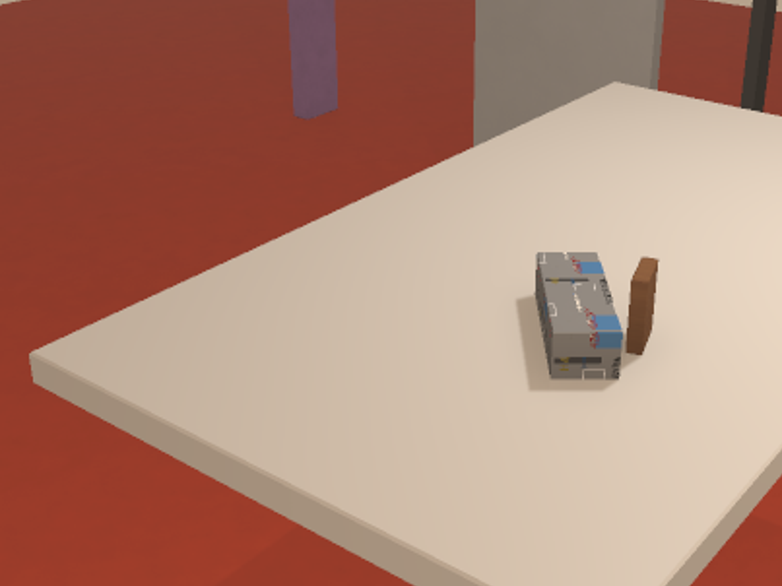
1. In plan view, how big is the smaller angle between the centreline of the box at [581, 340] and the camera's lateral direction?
Approximately 88°.
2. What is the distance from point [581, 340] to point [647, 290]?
Approximately 6.8 centimetres.
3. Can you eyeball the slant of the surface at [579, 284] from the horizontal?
Approximately 0°.
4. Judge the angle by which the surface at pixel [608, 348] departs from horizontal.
Approximately 90°.
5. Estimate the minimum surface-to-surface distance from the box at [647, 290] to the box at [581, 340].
Approximately 1.1 centimetres.
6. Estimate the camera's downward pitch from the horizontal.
Approximately 27°.
